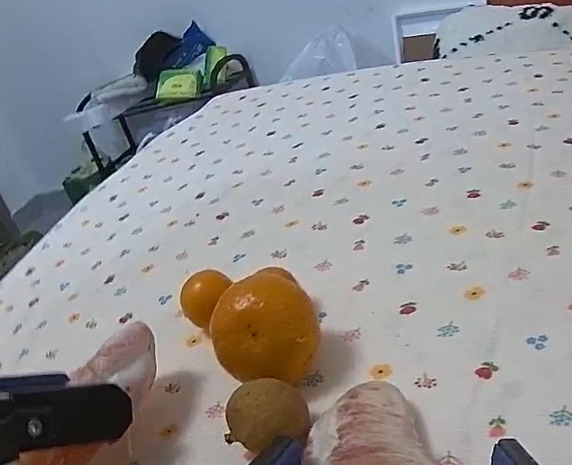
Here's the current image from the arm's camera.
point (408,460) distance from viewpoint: 12.4 cm
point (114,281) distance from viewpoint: 33.2 cm
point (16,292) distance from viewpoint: 36.8 cm
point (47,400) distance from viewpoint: 15.7 cm
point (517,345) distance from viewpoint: 19.6 cm
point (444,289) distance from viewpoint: 23.5 cm
